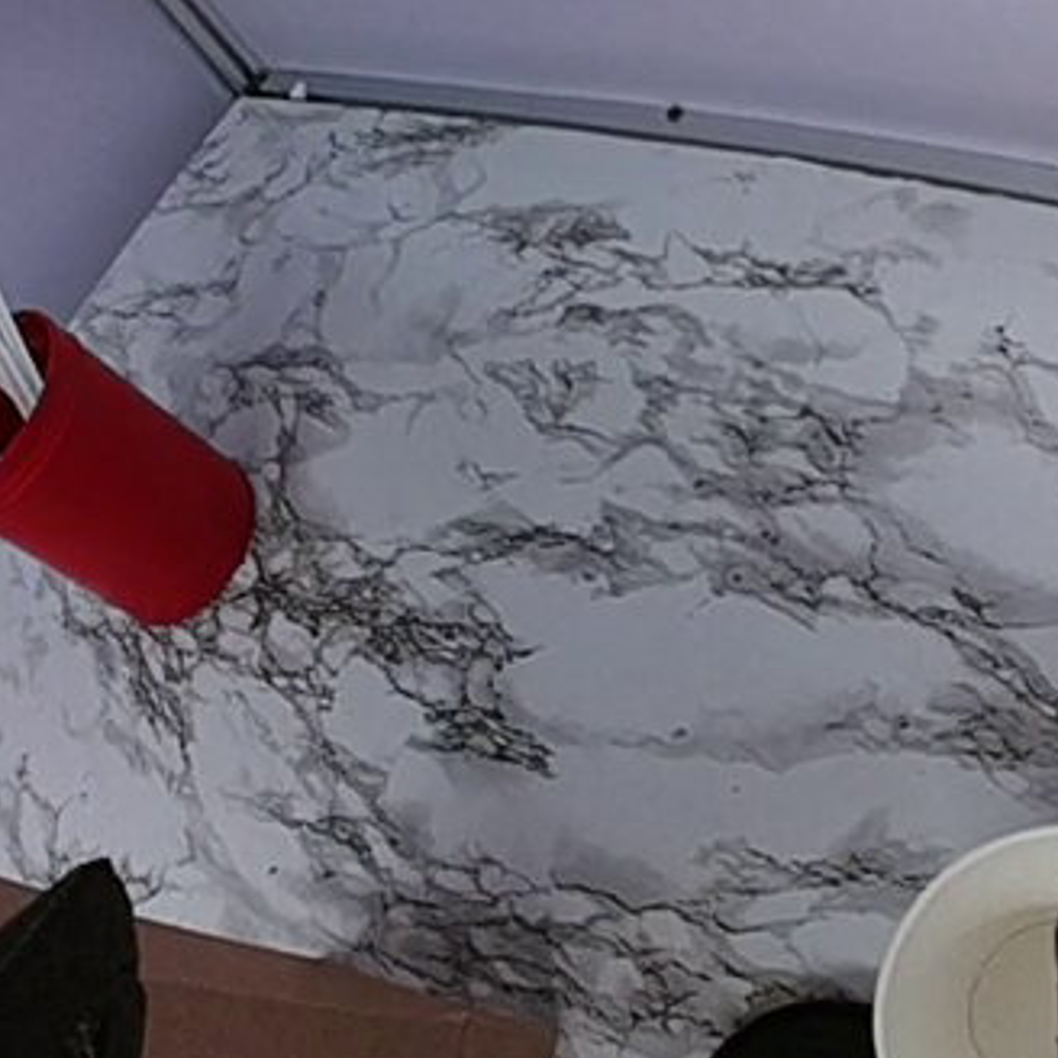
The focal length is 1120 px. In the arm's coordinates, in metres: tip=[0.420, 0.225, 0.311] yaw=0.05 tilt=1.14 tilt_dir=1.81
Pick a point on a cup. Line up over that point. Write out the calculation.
Cup: pixel (972, 978)
Going straight down, the gripper lands at: (905, 1021)
Error right in the image ≈ 0.017 m
Error up in the image ≈ 0.008 m
Image right, in the arm's axes = (cos(yaw), sin(yaw)) = (cos(0.05), sin(0.05)) = (0.999, 0.050)
Image up, in the arm's axes = (-sin(yaw), cos(yaw)) = (-0.050, 0.999)
Move = error right * image right + error up * image up = 0.017 * (0.999, 0.050) + 0.008 * (-0.050, 0.999) = (0.017, 0.009) m
New position = tip + move = (0.420, 0.225) + (0.017, 0.009) = (0.437, 0.234) m
Length of the move = sqrt(0.017^2 + 0.009^2) = 0.019 m
Lined up before moving (within 0.02 m)? 0.019 < 0.02, so yes
